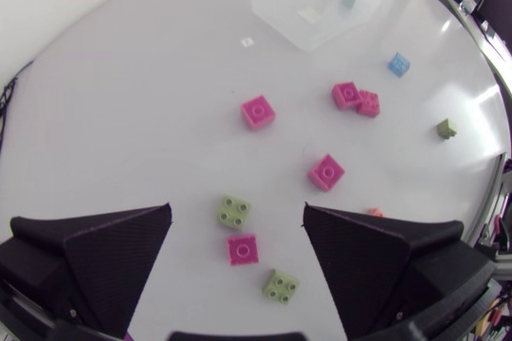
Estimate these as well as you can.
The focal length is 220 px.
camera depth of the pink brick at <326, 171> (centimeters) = 23.4
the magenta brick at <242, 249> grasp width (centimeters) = 3.0
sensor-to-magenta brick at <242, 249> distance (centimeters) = 21.2
